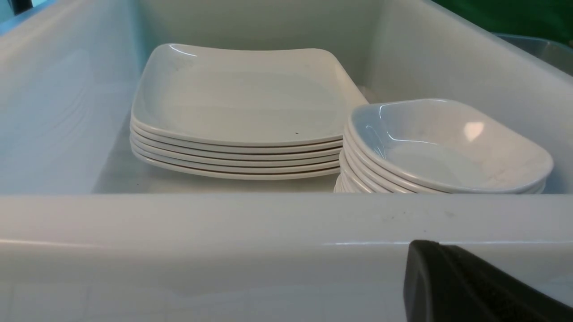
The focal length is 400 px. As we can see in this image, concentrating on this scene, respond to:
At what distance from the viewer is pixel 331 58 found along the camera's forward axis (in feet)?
1.68

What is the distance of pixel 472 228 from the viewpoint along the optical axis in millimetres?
129

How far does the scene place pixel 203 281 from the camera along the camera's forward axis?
0.12 meters

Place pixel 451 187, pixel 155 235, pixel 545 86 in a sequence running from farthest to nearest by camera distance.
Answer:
pixel 545 86 > pixel 451 187 > pixel 155 235

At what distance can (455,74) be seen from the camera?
39.7 centimetres

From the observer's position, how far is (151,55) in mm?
479

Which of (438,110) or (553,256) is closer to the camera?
(553,256)

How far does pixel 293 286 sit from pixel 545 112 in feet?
0.84

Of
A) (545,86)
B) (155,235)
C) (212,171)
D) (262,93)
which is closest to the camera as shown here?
(155,235)

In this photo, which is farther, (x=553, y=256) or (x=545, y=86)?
(x=545, y=86)

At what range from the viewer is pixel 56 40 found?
1.009 feet

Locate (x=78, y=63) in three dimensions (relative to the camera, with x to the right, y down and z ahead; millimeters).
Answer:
(-179, -87, 345)

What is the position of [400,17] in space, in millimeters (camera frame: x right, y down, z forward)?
(143, -190, 518)

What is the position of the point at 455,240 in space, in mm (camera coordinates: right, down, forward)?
(51, 23, 125)

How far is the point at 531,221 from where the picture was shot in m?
0.13

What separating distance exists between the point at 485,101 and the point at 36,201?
343mm

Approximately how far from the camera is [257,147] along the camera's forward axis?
354mm

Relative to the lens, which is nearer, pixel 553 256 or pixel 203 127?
pixel 553 256

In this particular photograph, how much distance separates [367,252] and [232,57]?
0.45m

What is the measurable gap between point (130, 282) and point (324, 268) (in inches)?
2.23

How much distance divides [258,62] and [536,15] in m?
0.43

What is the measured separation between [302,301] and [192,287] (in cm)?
3.4

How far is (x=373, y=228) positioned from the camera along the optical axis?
12.4 cm
